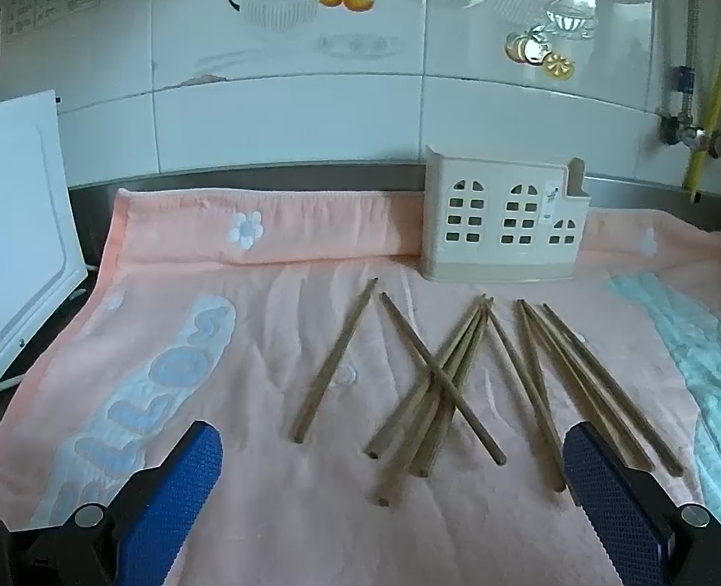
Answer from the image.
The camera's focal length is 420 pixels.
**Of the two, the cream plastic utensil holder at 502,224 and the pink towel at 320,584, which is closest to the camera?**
The pink towel.

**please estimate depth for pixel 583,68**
440 millimetres.

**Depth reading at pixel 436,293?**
444 millimetres.

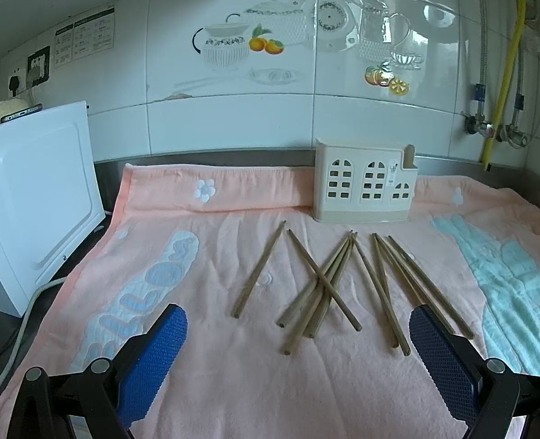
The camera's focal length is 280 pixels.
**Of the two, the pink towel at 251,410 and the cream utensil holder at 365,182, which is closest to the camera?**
The pink towel.

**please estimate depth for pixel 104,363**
66 millimetres.

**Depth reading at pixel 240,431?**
171 millimetres.

